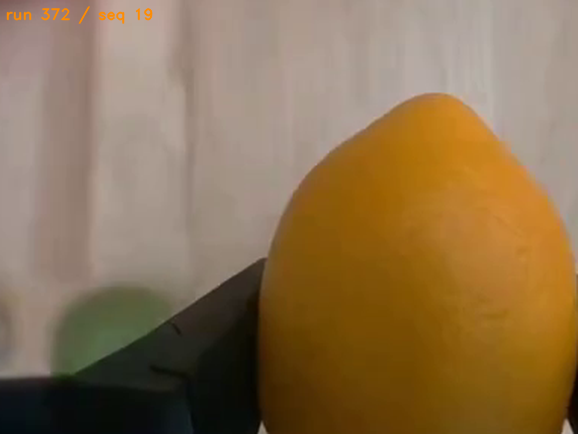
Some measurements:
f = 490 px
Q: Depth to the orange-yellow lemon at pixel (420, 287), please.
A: about 6.7 centimetres
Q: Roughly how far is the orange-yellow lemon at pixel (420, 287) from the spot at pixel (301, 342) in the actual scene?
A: about 2.1 centimetres
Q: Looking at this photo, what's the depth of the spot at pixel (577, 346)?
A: about 7.5 centimetres
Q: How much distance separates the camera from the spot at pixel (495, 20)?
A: about 21.2 centimetres
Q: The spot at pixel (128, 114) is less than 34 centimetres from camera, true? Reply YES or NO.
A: YES
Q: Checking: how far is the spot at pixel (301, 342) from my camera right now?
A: about 7.6 centimetres
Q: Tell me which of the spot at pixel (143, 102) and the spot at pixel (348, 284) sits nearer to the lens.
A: the spot at pixel (348, 284)
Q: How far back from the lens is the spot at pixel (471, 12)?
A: about 21.4 centimetres
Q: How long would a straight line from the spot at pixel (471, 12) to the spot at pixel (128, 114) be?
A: about 16.6 centimetres
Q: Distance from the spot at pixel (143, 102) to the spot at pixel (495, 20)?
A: about 16.8 centimetres
